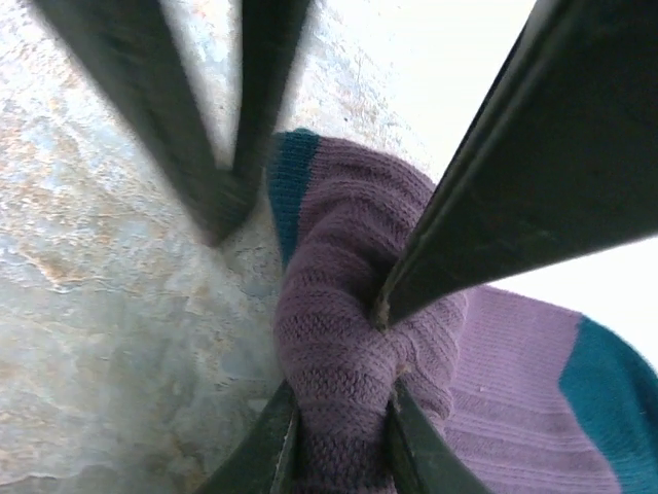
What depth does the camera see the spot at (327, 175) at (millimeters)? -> about 107 millimeters
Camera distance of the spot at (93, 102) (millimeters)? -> about 110 millimeters
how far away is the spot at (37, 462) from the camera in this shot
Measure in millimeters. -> about 74 millimeters
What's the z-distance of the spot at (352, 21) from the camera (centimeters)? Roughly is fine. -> about 20 centimeters
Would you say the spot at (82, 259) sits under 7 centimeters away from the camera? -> no
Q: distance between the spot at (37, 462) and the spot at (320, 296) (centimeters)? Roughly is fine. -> about 6 centimeters
